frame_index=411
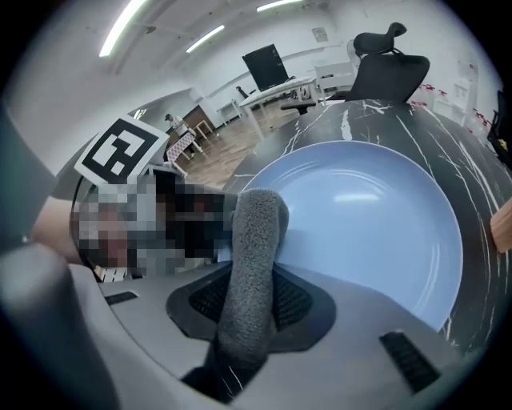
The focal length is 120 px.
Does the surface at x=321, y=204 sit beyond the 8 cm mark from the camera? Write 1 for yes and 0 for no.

1

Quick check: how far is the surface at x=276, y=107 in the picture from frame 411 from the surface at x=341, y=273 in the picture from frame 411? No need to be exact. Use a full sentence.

The distance separating the surface at x=276, y=107 in the picture from frame 411 and the surface at x=341, y=273 in the picture from frame 411 is roughly 447 cm.

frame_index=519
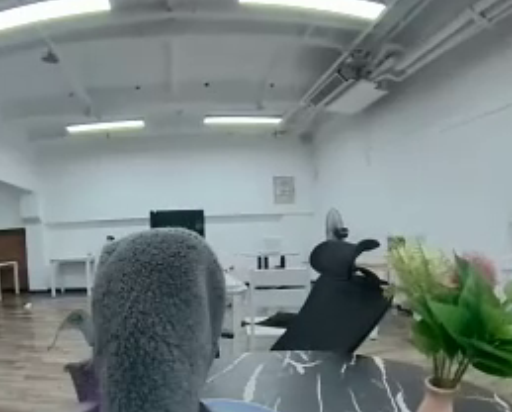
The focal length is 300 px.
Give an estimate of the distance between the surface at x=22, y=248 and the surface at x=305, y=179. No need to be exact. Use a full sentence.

distance from the surface at x=22, y=248 to the surface at x=305, y=179 is roughly 567 cm

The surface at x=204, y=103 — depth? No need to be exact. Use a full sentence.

Measured from the camera, the surface at x=204, y=103 is 484 cm away.

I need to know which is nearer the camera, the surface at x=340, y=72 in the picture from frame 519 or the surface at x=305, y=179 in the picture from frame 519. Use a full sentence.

Comparing the surface at x=340, y=72 in the picture from frame 519 with the surface at x=305, y=179 in the picture from frame 519, the nearer to the camera is the surface at x=340, y=72 in the picture from frame 519.

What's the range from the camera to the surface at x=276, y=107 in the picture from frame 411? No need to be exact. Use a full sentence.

The camera is separated from the surface at x=276, y=107 in the picture from frame 411 by 323 cm.

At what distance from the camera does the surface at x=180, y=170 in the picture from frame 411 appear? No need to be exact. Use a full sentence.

The range from the camera to the surface at x=180, y=170 in the picture from frame 411 is 280 cm.

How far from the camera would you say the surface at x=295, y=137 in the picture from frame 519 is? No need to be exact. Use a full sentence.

The camera sees the surface at x=295, y=137 in the picture from frame 519 at a depth of 607 cm.

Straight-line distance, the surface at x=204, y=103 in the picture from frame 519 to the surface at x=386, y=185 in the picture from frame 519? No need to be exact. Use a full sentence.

The surface at x=204, y=103 in the picture from frame 519 and the surface at x=386, y=185 in the picture from frame 519 are 296 cm apart.

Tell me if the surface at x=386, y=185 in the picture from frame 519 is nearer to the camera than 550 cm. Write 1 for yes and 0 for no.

1

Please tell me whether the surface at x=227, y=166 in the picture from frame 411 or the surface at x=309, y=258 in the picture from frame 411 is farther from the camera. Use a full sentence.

Comparing how far the surface at x=227, y=166 in the picture from frame 411 and the surface at x=309, y=258 in the picture from frame 411 are from the camera, the farther is the surface at x=227, y=166 in the picture from frame 411.

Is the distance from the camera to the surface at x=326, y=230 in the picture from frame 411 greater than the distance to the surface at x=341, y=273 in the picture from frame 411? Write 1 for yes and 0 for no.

1

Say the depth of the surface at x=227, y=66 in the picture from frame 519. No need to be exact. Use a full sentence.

The z-distance from the camera to the surface at x=227, y=66 in the picture from frame 519 is 417 cm.

